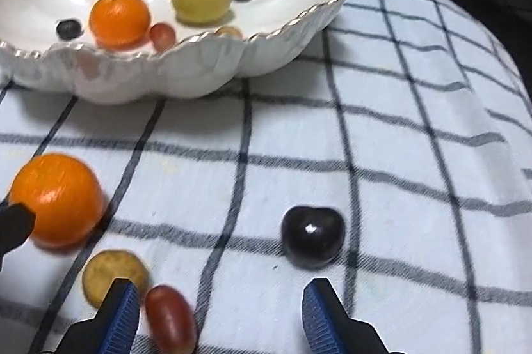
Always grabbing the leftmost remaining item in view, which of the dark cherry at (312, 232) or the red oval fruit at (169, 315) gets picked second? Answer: The dark cherry.
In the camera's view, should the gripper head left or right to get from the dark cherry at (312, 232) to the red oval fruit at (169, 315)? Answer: Left.
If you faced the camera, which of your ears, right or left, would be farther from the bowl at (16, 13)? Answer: Left.
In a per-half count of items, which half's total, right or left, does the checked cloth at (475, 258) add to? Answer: Right.
